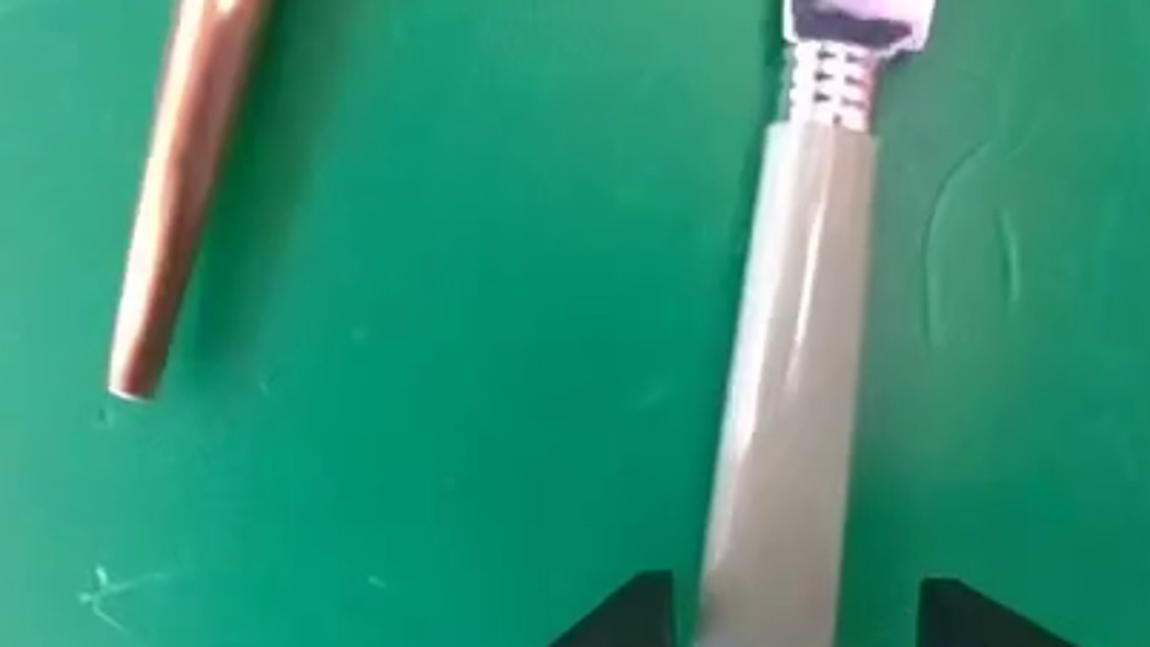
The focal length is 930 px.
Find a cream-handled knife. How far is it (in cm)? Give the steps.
Position in the image: (776, 559)
Endpoints: (724, 414), (855, 433)
Span in the image = sqrt((855 - 724)^2 + (433 - 414)^2) = 132 px
True span ≈ 1.5 cm
Distance from the camera = focal length * true span / span in the image = 930 * 1.5 / 132 = 10.6 cm
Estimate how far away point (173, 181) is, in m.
0.10
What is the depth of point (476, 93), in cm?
10.6
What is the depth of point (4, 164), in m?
0.10
